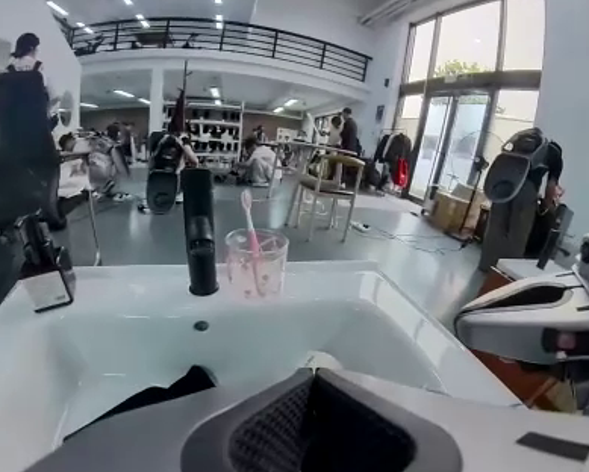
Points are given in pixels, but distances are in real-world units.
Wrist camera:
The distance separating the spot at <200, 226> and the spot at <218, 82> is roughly 19.3 ft.
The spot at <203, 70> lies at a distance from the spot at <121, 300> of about 18.4 ft.
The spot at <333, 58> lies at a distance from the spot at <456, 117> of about 10.1 ft.
